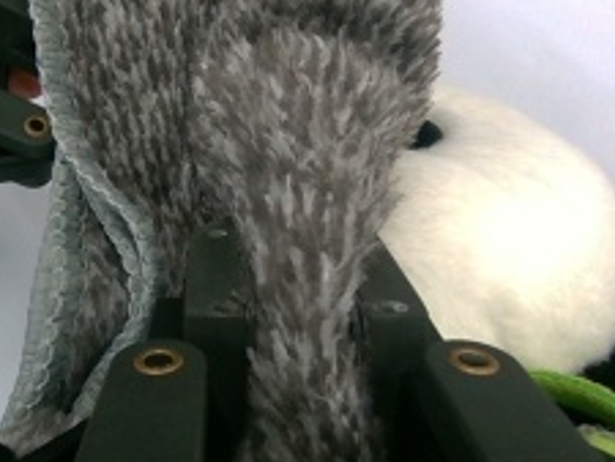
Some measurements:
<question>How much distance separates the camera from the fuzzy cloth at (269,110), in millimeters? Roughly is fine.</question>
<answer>95 millimetres.</answer>
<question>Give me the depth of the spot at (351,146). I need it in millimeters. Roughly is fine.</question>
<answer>93 millimetres.</answer>
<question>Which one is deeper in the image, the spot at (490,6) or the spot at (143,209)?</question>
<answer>The spot at (490,6).</answer>
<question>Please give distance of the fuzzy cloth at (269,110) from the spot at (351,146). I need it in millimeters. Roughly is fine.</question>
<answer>14 millimetres.</answer>
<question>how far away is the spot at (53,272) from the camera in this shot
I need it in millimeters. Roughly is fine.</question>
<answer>106 millimetres.</answer>
